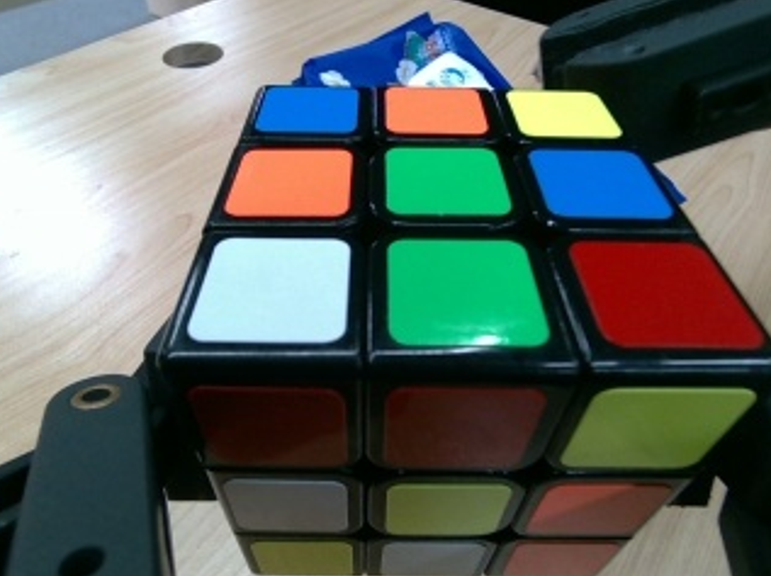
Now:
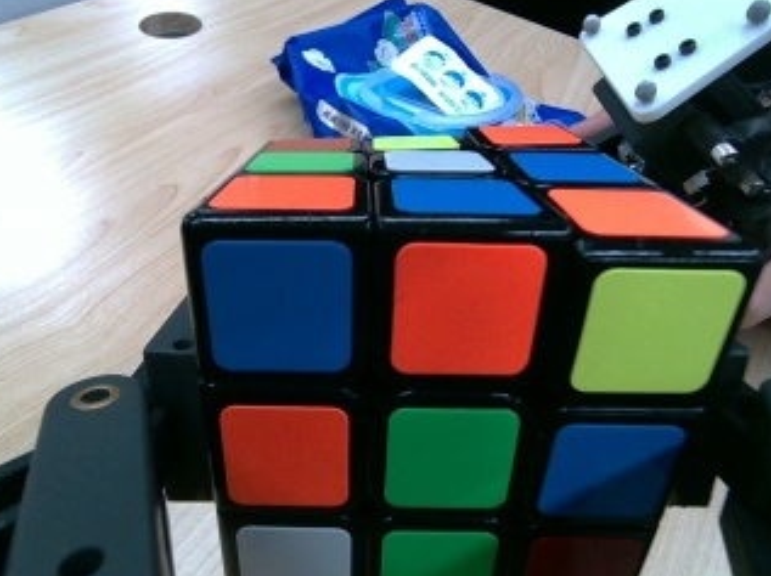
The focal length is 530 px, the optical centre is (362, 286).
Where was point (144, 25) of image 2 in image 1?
[168, 57]
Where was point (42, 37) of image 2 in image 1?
[71, 74]
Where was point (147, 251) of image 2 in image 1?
[159, 283]
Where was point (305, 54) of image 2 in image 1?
[322, 76]
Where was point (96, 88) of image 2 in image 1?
[118, 121]
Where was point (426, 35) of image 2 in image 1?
[448, 52]
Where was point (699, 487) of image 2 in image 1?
on the gripper
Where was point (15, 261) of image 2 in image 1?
[32, 296]
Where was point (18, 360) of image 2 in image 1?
[28, 398]
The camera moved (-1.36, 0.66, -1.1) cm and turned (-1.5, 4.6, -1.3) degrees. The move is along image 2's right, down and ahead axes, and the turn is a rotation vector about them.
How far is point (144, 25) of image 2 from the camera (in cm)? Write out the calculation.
In image 1: (168, 57)
Lens distortion: small
Corrected for the turn = (168, 57) rotated by (1.5, -4.6, 1.3) degrees = (121, 27)
Parallax in x = 121 - 144 = -23 px
Pixels from centre = 121 - 362 = -241 px
Depth = (focal length * move right - pixels from centre * move ahead) / parallax = (530 * (-1.36) - (-241) * (-1.1)) / (-23) = (-720.8 - 265.1) / (-23) = -985.9 / (-23) = 42.9 cm
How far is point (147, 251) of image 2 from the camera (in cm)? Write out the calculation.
In image 1: (159, 283)
Lens distortion: small
Corrected for the turn = (159, 283) rotated by (1.5, -4.6, 1.3) degrees = (109, 263)
Parallax in x = 109 - 147 = -38 px
Pixels from centre = 109 - 362 = -253 px
Depth = (focal length * move right - pixels from centre * move ahead) / parallax = (530 * (-1.36) - (-253) * (-1.1)) / (-38) = (-720.8 - 278.3) / (-38) = -999.1 / (-38) = 26.3 cm
